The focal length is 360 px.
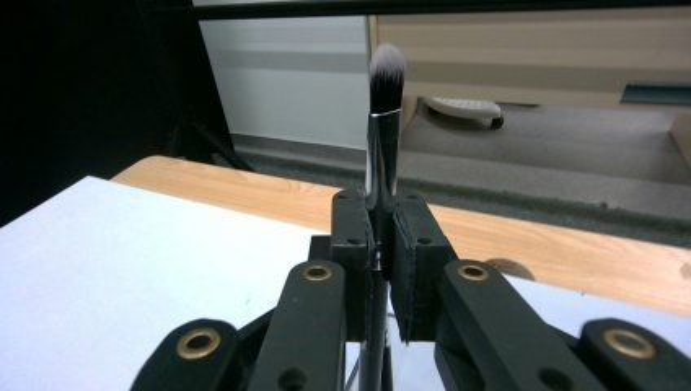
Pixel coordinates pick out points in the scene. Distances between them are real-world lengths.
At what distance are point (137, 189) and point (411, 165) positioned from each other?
4.018 ft

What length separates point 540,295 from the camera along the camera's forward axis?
271 mm

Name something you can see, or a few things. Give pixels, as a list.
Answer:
- makeup brush (383, 123)

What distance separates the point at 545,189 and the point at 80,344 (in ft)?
4.676

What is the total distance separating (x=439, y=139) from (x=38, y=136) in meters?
1.519

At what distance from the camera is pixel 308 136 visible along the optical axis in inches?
63.16

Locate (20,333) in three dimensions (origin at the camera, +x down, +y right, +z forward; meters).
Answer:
(0.116, -0.273, 0.296)

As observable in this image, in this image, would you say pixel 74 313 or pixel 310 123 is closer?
pixel 74 313

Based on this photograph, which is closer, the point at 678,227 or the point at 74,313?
the point at 74,313

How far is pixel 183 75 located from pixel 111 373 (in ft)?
4.309

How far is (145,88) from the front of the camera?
1.340 metres

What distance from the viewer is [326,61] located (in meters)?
1.354

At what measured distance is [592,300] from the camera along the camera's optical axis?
263 mm

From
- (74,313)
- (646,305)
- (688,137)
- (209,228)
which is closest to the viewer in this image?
(646,305)

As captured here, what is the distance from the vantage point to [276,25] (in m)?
1.352

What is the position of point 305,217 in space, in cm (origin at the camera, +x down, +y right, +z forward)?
(2.6, -4.5, 40.4)

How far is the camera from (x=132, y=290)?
32.2 cm

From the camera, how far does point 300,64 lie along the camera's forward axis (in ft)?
4.609
